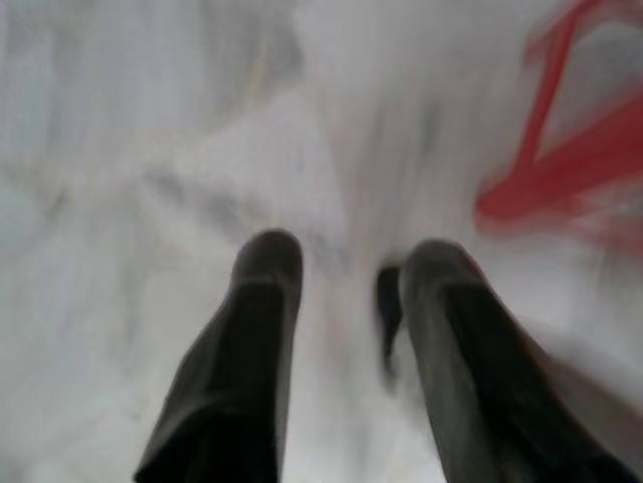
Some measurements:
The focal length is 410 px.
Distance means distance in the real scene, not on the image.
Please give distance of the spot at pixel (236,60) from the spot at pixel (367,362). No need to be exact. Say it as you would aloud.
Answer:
fifty-six centimetres
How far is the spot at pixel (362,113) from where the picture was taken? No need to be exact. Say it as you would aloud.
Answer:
sixty-nine centimetres
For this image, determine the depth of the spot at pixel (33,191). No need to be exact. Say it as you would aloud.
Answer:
seventy-five centimetres
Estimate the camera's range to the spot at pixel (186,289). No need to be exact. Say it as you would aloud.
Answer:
sixty-eight centimetres
